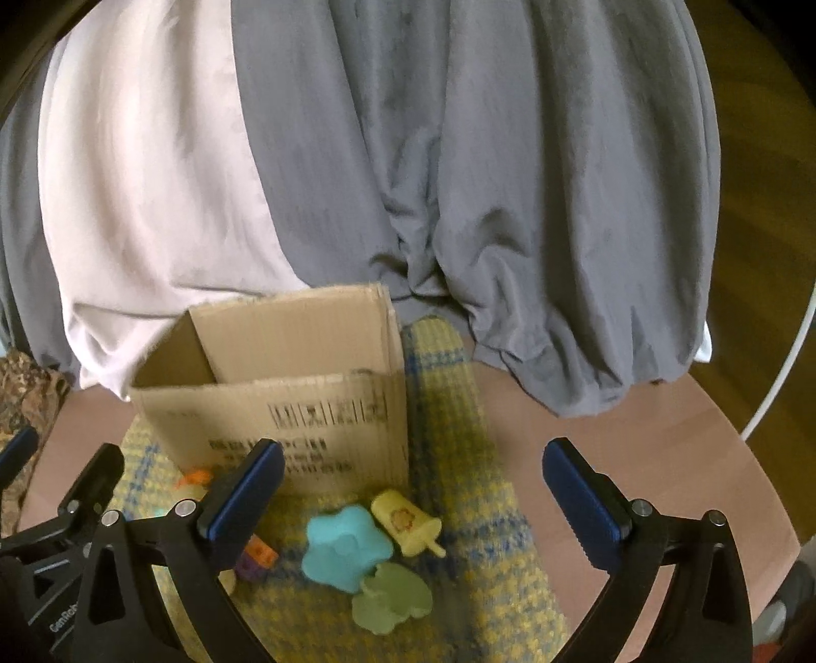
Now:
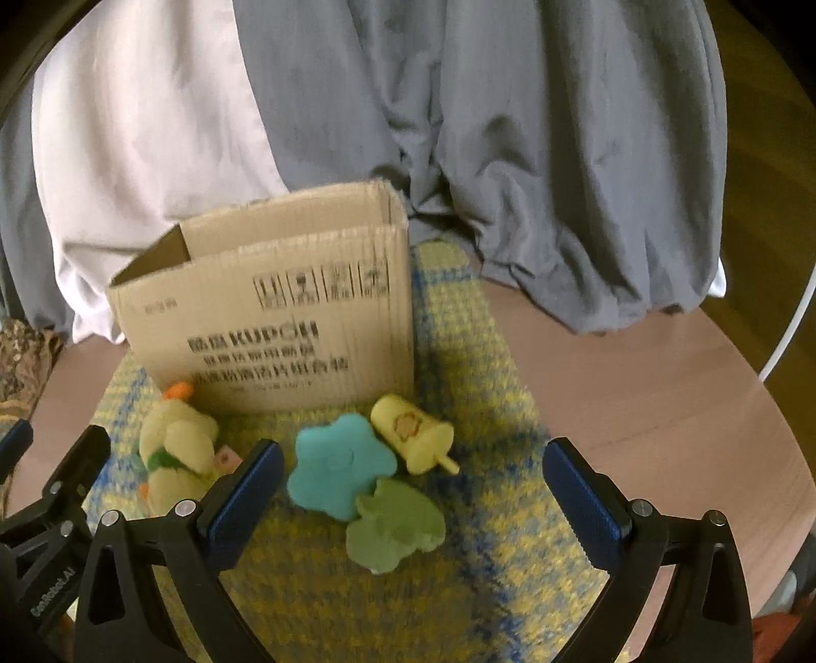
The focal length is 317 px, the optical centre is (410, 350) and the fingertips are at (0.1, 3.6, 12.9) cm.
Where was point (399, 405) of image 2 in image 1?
[395, 501]
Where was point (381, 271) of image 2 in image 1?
[380, 405]
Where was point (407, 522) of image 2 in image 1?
[401, 595]
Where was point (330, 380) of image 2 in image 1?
[336, 477]
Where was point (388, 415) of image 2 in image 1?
[386, 509]
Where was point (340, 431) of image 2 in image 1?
[345, 521]
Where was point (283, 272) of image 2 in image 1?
[295, 403]
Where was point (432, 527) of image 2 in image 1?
[422, 600]
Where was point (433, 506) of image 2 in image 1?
[423, 582]
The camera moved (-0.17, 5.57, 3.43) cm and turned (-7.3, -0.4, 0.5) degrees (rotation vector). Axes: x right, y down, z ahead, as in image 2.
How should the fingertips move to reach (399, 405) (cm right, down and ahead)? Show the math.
In image 1: (395, 501)
Lens distortion: too large to triangulate
Depth ≈ 22.7 cm
Right of the camera = (x − centre x) × depth ÷ focal length = (399 − 410) × 22.7 ÷ 317 = -0.8 cm
Down from the camera = (y − centre y) × depth ÷ focal length = (405 − 350) × 22.7 ÷ 317 = 3.9 cm
Offset = (right, down, depth) − fingertips = (-0.8, 3.9, 22.7) − (0.1, 3.6, 12.9) = (-0.9, 0.3, 9.8) cm
Between the fingers? no
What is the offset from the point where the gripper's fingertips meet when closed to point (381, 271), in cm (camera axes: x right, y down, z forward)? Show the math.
In image 1: (380, 405)
Lens distortion: small
Without the rotation = (380, 405) rotated by (7.3, 0.4, -0.5) degrees = (383, 364)
Shift in y = 364 − 271 = 93 px
Pixels from centre = 364 − 350 = 14 px
Depth = (focal length × move down − pixels from centre × move ahead) ÷ shift = (317 × 5.57 − 14 × 3.43) ÷ 93 = (1765.69 − 48.02) ÷ 93 = 1717.67 ÷ 93 = 18.5 cm
Right of the camera = (x − centre x) × depth ÷ focal length = (381 − 410) × 18.5 ÷ 317 = -1.7 cm
Down from the camera = (y − centre y) × depth ÷ focal length = (271 − 350) × 18.5 ÷ 317 = -4.6 cm
Offset = (right, down, depth) − fingertips = (-1.7, -4.6, 18.5) − (0.1, 3.6, 12.9) = (-1.8, -8.2, 5.6) cm
Between the fingers? no
